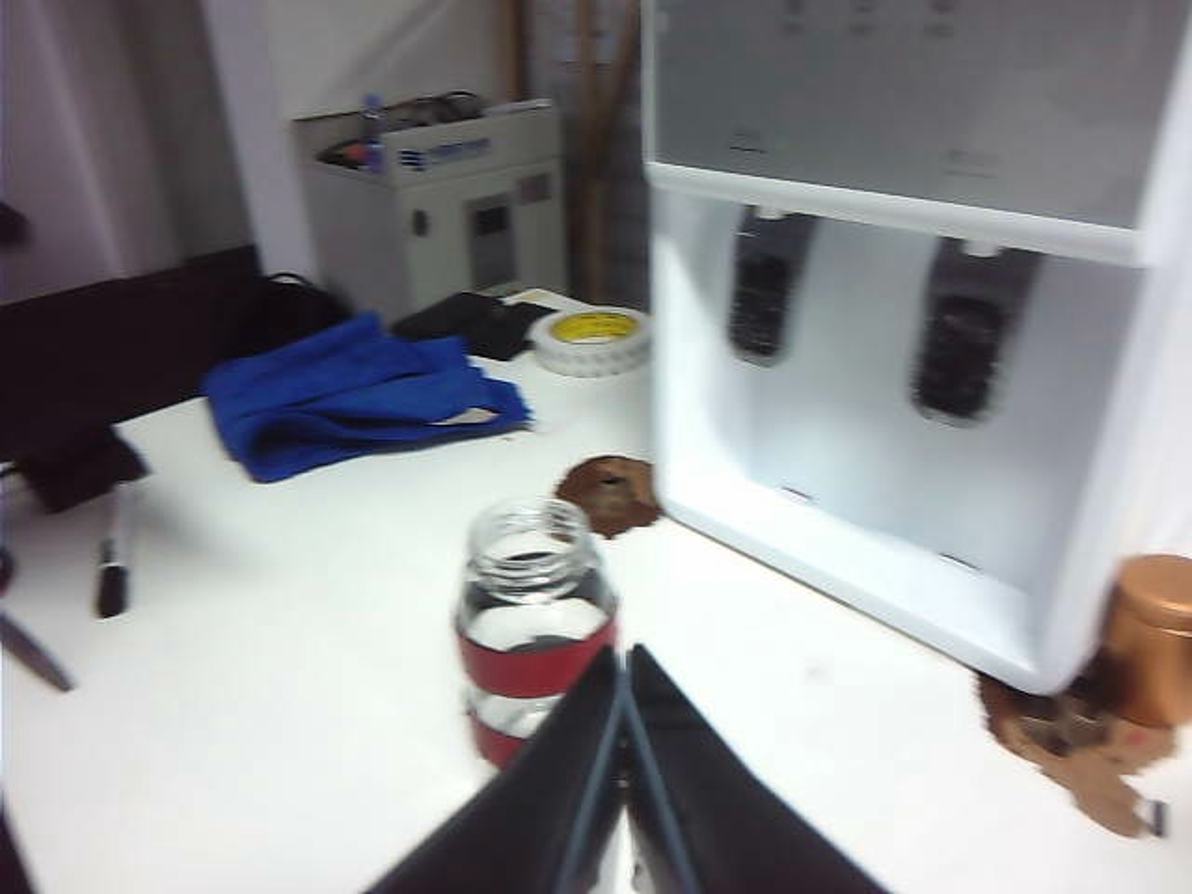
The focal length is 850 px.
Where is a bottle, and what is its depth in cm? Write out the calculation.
Position in the image: (533, 623)
Endpoints: (459, 640), (615, 617)
Size in the image = sqrt((615 - 459)^2 + (640 - 617)^2) = 158 px
Physical size: about 5.7 cm
Depth = focal length * physical size / size in the image = 850 * 5.7 / 158 = 30.7 cm
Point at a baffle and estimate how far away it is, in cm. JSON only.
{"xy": [762, 285], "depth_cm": 40.0}
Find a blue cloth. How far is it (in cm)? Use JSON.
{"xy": [354, 401], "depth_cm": 61.0}
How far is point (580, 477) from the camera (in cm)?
56.9
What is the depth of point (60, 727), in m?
0.40
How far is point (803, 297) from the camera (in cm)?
42.9
